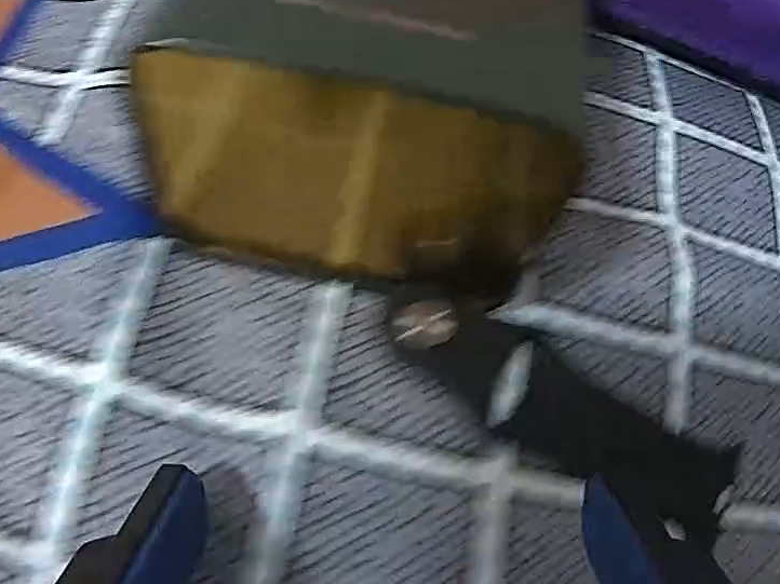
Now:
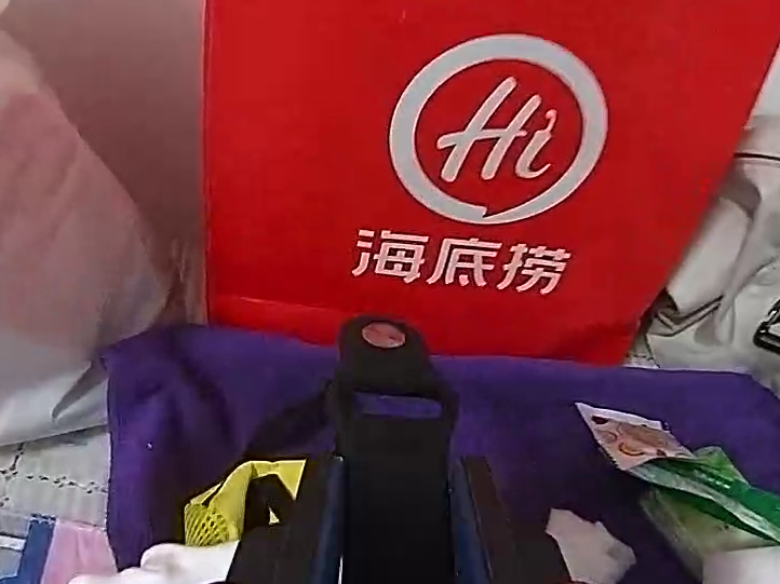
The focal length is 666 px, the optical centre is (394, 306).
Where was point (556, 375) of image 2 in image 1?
out of view
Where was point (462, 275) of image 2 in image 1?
out of view
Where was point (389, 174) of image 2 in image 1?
out of view
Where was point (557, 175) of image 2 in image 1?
out of view
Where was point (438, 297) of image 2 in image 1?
out of view
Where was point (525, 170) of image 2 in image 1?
out of view
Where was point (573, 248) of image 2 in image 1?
out of view
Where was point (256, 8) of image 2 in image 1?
out of view
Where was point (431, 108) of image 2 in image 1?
out of view
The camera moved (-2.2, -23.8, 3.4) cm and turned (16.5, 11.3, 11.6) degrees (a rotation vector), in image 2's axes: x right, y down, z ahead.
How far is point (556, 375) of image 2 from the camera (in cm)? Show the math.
Same point in image 1: out of view, so can't triangulate
Estimated depth: about 33.0 cm
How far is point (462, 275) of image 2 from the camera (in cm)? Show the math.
Same point in image 1: out of view, so can't triangulate
Estimated depth: about 29.6 cm
